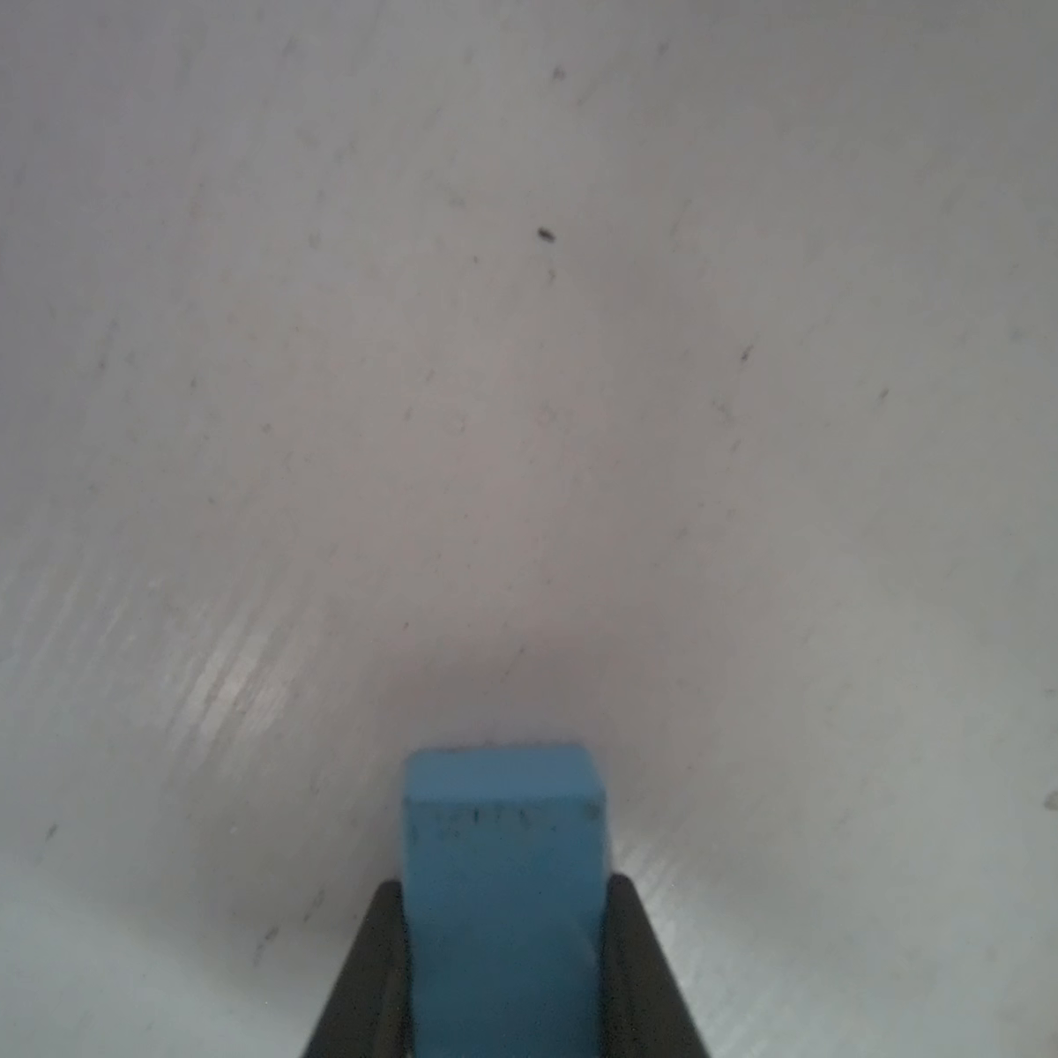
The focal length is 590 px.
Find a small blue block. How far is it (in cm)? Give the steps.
Pixel: (506, 843)
Endpoints: (404, 901), (604, 901)
Span in the image = 604 - 404 = 200 px
Real span ≈ 2.6 cm
Distance = focal length × real span / span in the image = 590 × 2.6 / 200 = 7.7 cm
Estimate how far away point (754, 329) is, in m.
0.084
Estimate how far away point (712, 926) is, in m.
0.098
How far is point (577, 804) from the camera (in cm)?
7.7
